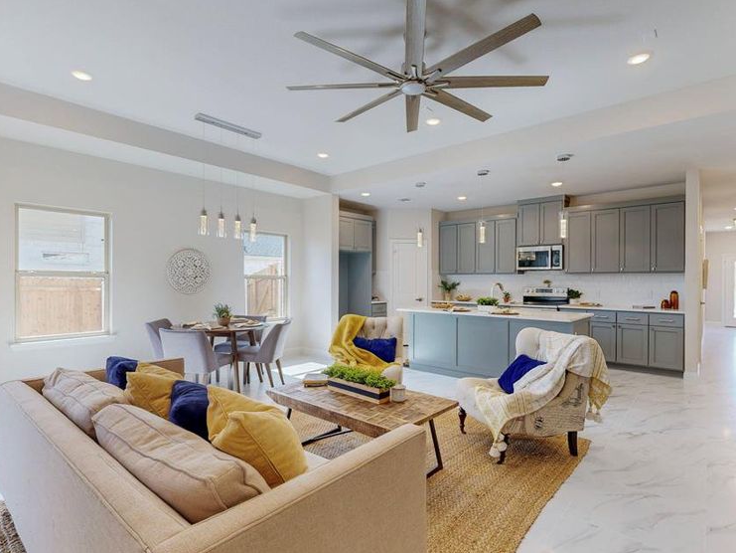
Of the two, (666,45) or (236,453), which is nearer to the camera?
(236,453)

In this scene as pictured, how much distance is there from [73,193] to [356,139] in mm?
3283

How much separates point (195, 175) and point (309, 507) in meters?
5.22

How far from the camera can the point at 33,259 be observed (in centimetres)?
418

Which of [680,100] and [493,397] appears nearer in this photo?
[493,397]

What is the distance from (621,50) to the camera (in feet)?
9.52

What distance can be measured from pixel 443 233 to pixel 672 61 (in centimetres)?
483

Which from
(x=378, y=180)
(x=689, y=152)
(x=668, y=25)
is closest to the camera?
(x=668, y=25)

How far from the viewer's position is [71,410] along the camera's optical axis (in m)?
1.60

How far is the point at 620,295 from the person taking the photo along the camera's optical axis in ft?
20.6

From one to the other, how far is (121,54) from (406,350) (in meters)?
5.35

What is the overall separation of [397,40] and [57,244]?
13.9 ft

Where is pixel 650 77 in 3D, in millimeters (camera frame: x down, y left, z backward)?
(-1626, -2300, -3297)

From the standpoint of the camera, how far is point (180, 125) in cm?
433

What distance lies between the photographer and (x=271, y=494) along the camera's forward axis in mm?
1002

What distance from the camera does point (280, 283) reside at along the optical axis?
6.60m

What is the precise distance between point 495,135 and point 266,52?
278 cm

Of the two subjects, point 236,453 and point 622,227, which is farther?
point 622,227

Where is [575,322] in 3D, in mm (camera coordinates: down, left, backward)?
(510, -2277, -4390)

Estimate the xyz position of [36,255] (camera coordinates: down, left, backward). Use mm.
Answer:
(-232, 3632, -4207)

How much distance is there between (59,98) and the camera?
366cm

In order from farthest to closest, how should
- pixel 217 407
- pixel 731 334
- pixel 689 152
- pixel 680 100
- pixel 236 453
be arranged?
pixel 731 334 → pixel 689 152 → pixel 680 100 → pixel 217 407 → pixel 236 453

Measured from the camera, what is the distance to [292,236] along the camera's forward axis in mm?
6593
